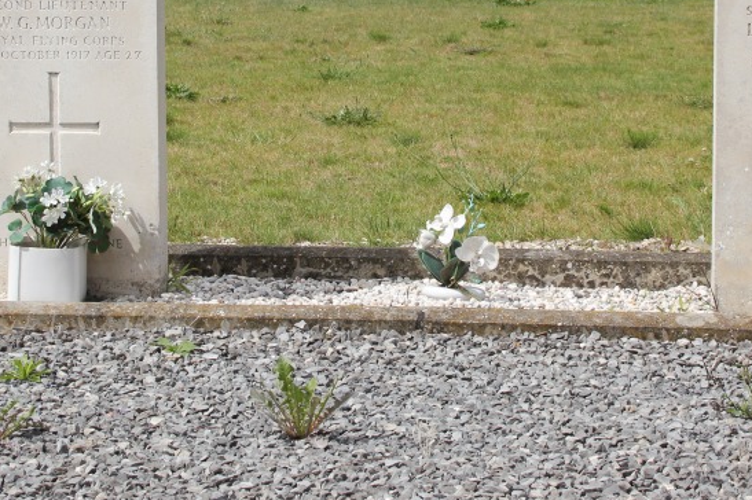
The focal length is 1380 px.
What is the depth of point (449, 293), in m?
5.00
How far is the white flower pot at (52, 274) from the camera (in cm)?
489.1
